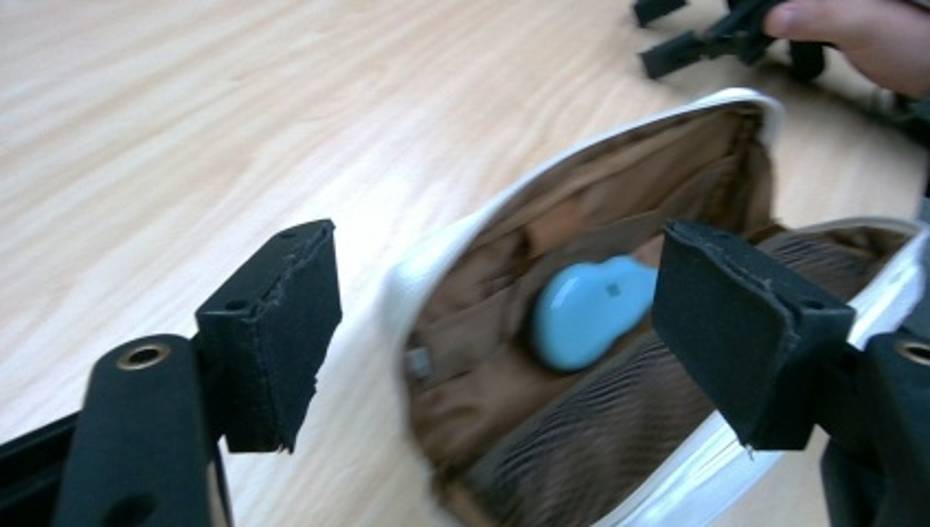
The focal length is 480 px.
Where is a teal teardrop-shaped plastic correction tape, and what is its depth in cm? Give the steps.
Pixel: (595, 299)
Opposite edges: (540, 355), (634, 260)
Apparent size = sqrt((634 - 540)^2 + (355 - 260)^2) = 134 px
Real size: about 6.3 cm
Distance = focal length * real size / apparent size = 480 * 6.3 / 134 = 22.6 cm
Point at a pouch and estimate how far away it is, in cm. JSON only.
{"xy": [602, 444], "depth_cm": 15.3}
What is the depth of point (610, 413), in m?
0.161
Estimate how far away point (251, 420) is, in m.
0.077
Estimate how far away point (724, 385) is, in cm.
8.6
